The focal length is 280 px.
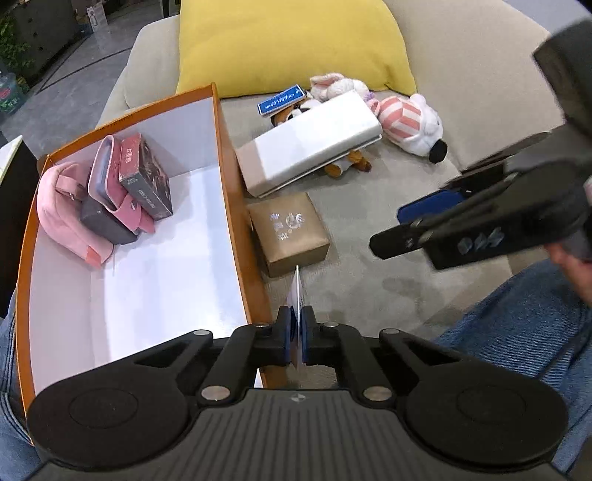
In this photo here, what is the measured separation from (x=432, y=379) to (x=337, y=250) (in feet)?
0.778

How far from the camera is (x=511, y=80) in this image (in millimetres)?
266

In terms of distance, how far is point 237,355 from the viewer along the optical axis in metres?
0.080

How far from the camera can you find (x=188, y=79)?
0.366 metres

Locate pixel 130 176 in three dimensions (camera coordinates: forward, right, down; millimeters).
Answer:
(215, -151, -66)

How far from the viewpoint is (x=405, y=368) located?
71 mm

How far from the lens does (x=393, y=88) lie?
44.7cm

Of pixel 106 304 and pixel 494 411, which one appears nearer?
pixel 494 411

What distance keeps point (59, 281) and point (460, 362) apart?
32.2cm

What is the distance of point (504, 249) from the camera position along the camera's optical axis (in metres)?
0.109

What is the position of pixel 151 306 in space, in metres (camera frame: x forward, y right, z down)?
(0.257, -0.150, 0.058)

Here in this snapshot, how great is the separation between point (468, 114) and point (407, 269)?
0.996 ft

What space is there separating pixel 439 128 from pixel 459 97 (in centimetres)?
13.7

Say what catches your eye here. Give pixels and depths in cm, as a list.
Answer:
- yellow cushion [289, 41]: 37.1 cm
- blue card [281, 101]: 30.7 cm
- pink bag [61, 211]: 18.8 cm
- dark red card box [146, 174]: 23.3 cm
- long white box [311, 148]: 27.6 cm
- striped plush [411, 126]: 30.8 cm

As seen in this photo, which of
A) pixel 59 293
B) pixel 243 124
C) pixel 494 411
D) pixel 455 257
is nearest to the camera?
pixel 494 411

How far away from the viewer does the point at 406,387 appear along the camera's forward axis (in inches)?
2.72

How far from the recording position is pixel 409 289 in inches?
11.12

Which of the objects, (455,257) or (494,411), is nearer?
(494,411)
